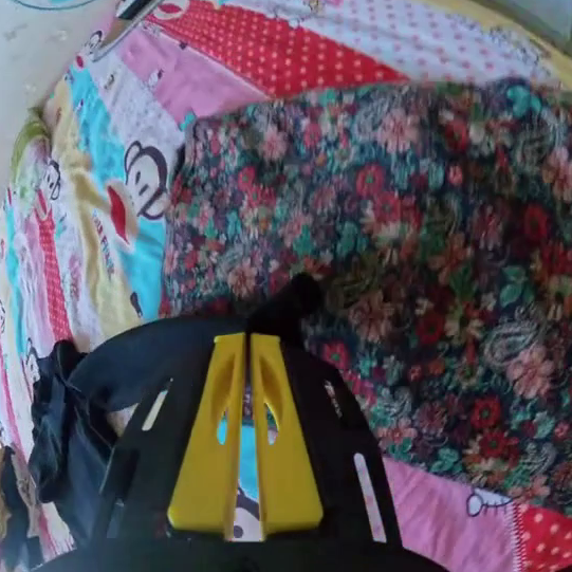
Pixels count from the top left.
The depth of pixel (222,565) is 3.6 centimetres.
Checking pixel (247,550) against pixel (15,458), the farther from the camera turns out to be pixel (15,458).
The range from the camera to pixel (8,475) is 61.9 centimetres.
